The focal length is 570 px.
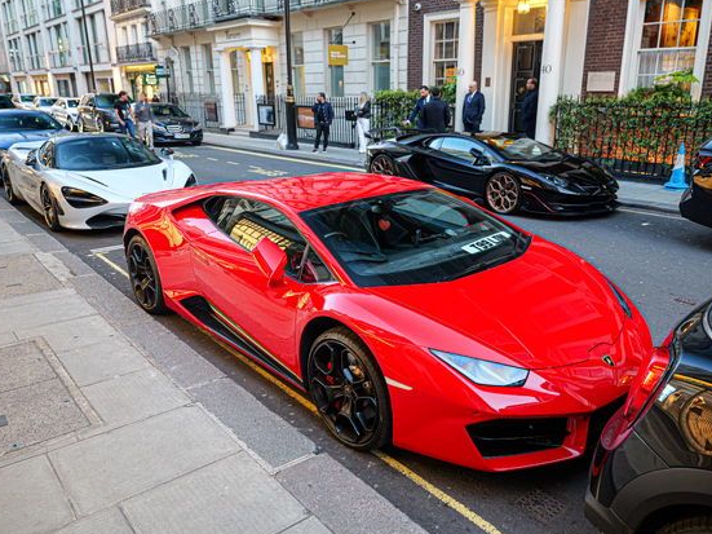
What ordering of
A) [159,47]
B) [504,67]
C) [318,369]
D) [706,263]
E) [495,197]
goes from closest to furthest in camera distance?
1. [318,369]
2. [706,263]
3. [495,197]
4. [504,67]
5. [159,47]

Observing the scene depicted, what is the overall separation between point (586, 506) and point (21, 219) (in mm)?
9874

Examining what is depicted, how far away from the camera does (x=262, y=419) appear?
349 centimetres

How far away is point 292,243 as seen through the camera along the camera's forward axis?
11.8ft

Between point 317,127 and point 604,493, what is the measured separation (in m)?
17.8

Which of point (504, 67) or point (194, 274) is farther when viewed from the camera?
point (504, 67)

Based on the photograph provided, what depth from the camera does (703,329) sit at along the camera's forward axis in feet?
6.61

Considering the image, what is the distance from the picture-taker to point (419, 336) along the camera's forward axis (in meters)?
2.75

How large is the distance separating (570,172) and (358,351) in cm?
692

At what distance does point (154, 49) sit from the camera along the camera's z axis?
35.2 metres

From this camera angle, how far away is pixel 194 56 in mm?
31201

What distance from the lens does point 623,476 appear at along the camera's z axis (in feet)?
6.21

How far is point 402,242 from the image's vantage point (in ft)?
11.8

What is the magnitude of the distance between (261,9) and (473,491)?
2579 centimetres

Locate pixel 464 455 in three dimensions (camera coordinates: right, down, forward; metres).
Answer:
(0.51, 0.88, 2.64)

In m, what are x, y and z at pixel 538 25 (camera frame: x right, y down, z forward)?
(5.07, -6.72, 15.57)

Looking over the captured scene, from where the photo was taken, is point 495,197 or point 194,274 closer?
point 194,274

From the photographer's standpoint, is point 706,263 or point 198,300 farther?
point 706,263

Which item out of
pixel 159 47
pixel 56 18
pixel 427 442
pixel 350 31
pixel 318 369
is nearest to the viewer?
pixel 427 442

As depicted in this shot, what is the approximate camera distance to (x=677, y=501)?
1.71 m

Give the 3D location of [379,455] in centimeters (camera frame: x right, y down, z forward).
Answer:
(13, 105, 316)

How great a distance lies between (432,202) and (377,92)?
51.5ft

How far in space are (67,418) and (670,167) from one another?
11933mm
